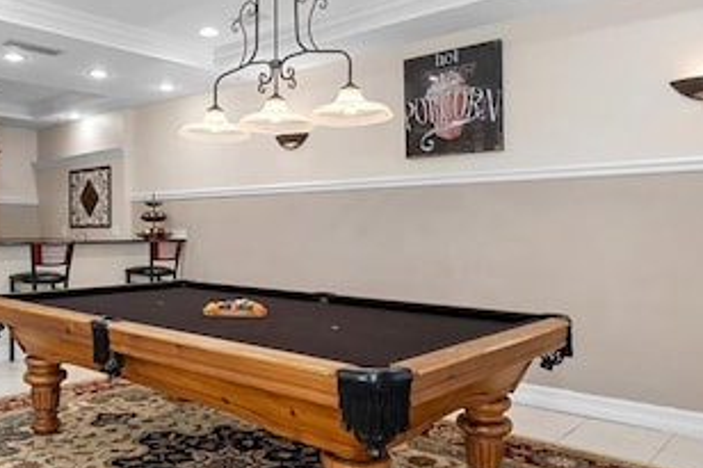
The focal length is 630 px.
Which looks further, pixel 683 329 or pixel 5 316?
pixel 683 329

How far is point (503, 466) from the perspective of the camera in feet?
10.6

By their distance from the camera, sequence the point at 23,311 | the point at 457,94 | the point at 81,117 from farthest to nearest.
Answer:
1. the point at 81,117
2. the point at 457,94
3. the point at 23,311

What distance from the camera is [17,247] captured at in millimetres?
5335

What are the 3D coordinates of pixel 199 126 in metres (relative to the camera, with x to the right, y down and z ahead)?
(-0.86, -0.60, 3.43)

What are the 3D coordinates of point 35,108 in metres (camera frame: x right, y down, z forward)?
(-4.25, -1.68, 7.97)

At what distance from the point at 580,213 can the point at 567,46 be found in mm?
1083

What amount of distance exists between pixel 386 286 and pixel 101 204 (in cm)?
434

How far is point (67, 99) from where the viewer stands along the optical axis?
24.2 feet

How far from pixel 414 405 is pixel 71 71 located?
502 cm

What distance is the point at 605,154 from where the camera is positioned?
4.16 m

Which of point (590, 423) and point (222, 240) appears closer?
point (590, 423)

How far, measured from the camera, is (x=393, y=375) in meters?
1.75

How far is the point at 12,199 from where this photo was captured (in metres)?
8.55

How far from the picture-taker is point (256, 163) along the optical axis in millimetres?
5957

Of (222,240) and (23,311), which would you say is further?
(222,240)

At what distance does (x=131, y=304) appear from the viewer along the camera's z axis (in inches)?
129

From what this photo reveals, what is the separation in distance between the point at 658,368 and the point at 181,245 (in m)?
4.44

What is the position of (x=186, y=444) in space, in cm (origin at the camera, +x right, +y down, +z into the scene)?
(-89, 110, 328)

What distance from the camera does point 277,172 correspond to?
580 centimetres

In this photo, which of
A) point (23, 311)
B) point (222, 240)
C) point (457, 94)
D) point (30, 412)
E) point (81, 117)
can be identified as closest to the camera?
point (23, 311)

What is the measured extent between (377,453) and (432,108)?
3.40 metres

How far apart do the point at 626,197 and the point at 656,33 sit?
3.23 feet
